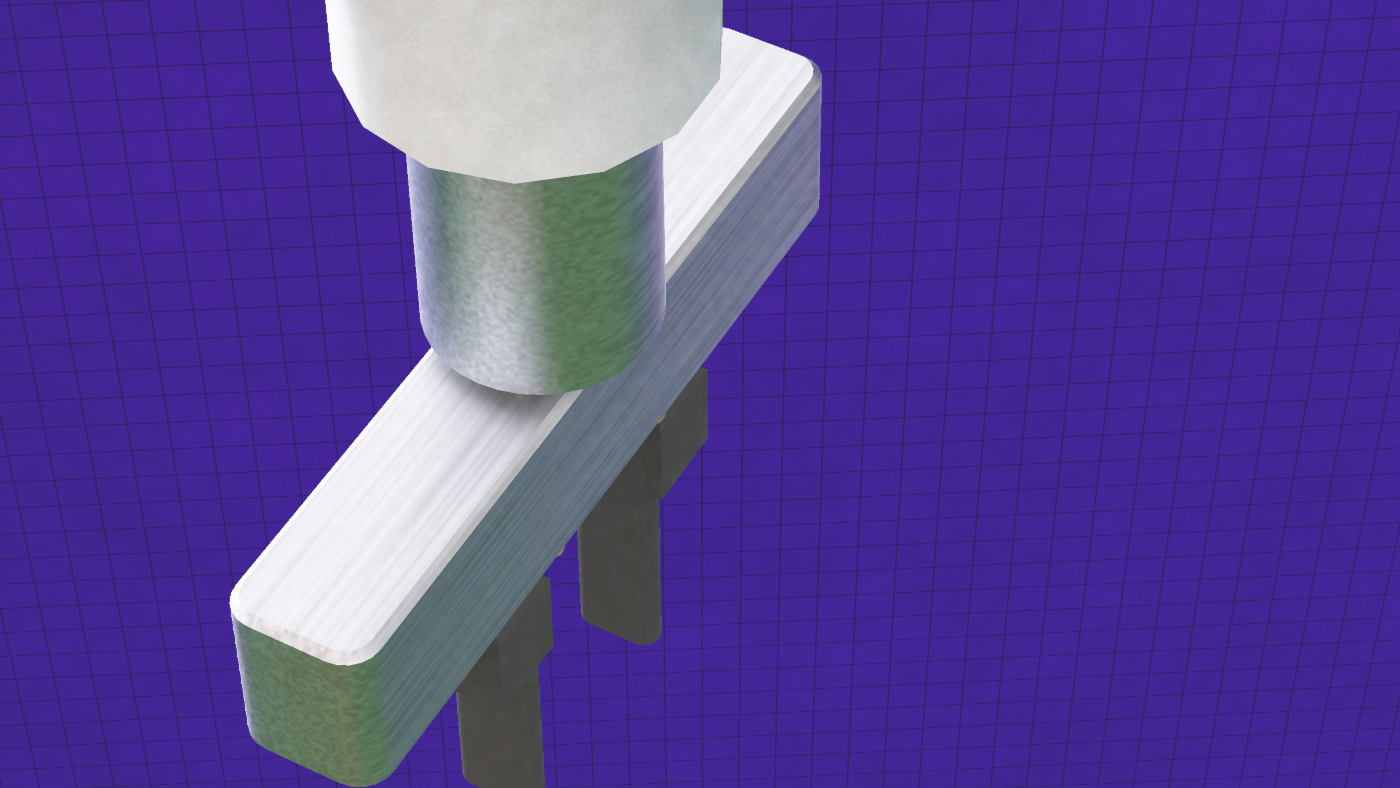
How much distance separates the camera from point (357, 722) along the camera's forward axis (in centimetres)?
61.0

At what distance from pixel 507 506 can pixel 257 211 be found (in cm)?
35.2

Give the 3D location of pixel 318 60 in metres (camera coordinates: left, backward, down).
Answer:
(0.089, -0.927, -0.078)

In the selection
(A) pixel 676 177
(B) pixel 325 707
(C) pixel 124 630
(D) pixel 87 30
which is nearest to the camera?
(B) pixel 325 707

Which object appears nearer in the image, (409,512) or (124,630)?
(409,512)

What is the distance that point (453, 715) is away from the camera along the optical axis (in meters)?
1.12

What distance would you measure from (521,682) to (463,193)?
4.08 inches

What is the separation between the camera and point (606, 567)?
71.8 cm

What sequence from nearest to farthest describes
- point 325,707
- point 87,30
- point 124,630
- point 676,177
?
1. point 325,707
2. point 676,177
3. point 87,30
4. point 124,630

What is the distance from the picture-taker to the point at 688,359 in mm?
675

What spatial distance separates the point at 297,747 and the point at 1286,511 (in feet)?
1.65

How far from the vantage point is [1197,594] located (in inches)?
43.29

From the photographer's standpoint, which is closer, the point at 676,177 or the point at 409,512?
the point at 409,512

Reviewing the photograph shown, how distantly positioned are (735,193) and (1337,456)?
1.401 ft

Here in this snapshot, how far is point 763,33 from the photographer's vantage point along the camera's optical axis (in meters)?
0.93

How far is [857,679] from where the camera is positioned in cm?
112.1

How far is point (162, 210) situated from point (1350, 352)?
0.31 meters

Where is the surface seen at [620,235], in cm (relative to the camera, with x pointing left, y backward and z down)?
(1.2, -61.1, -2.4)

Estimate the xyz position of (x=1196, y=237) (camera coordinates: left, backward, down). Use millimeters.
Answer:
(-124, -990, -39)

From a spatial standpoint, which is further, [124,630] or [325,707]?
[124,630]

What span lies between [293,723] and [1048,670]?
53.1cm

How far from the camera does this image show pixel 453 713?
1122 mm

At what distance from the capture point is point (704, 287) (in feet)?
2.20
